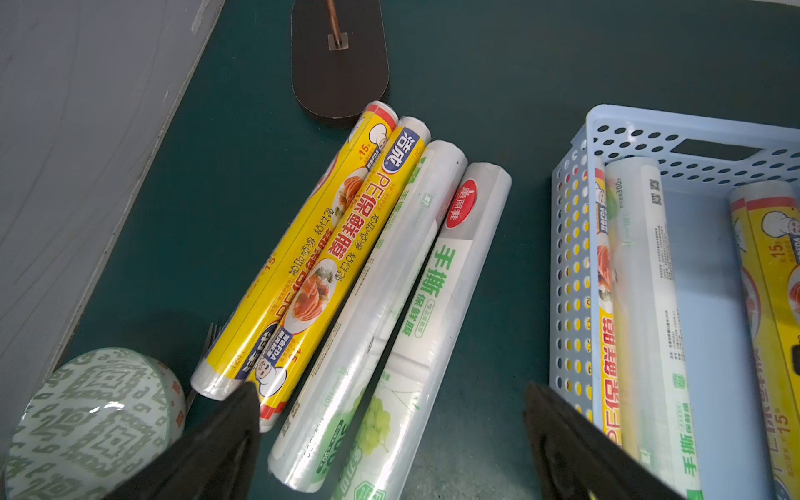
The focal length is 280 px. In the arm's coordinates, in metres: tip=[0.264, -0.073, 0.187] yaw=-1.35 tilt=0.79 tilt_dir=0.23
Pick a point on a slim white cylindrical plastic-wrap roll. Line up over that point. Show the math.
Slim white cylindrical plastic-wrap roll: at (398, 412)
Where the gripper would land: (398, 366)
Offset right in the image ≈ 0.000 m
Offset up in the image ≈ -0.030 m
Image right, in the arm's axes = (cos(yaw), sin(yaw)) = (cos(-1.35), sin(-1.35)) = (0.219, -0.976)
Image up, in the arm's axes = (-sin(yaw), cos(yaw)) = (0.976, 0.219)
Move = offset right · image right + offset up · image up = 0.000 · (0.219, -0.976) + (-0.030) · (0.976, 0.219) = (-0.029, -0.007) m
Goal = tip + move = (0.264, -0.073) + (-0.029, -0.007) = (0.235, -0.080) m
Length of the move = √((-0.029)² + (-0.007)²) = 0.030 m
Lined up before the move (within 0.02 m)? 0.030 ≥ 0.02, so no
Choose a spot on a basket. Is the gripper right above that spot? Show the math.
Basket: at (712, 155)
Where the gripper would land: (398, 366)
Offset right in the image ≈ 0.295 m
Offset up in the image ≈ 0.170 m
Image right, in the arm's axes = (cos(yaw), sin(yaw)) = (cos(-1.35), sin(-1.35)) = (0.219, -0.976)
Image up, in the arm's axes = (-sin(yaw), cos(yaw)) = (0.976, 0.219)
Move = offset right · image right + offset up · image up = 0.295 · (0.219, -0.976) + 0.170 · (0.976, 0.219) = (0.231, -0.251) m
Goal = tip + move = (0.264, -0.073) + (0.231, -0.251) = (0.495, -0.324) m
Length of the move = √(0.231² + (-0.251)²) = 0.341 m
Lined up (within 0.02 m)? 0.341 ≥ 0.02, so no
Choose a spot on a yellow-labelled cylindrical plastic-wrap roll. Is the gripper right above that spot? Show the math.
Yellow-labelled cylindrical plastic-wrap roll: at (226, 365)
Where the gripper would land: (398, 366)
Offset right in the image ≈ -0.145 m
Offset up in the image ≈ 0.002 m
Image right, in the arm's axes = (cos(yaw), sin(yaw)) = (cos(-1.35), sin(-1.35)) = (0.219, -0.976)
Image up, in the arm's axes = (-sin(yaw), cos(yaw)) = (0.976, 0.219)
Move = offset right · image right + offset up · image up = -0.145 · (0.219, -0.976) + 0.002 · (0.976, 0.219) = (-0.030, 0.142) m
Goal = tip + move = (0.264, -0.073) + (-0.030, 0.142) = (0.234, 0.069) m
Length of the move = √((-0.030)² + 0.142²) = 0.145 m
Lined up (within 0.02 m)? 0.145 ≥ 0.02, so no
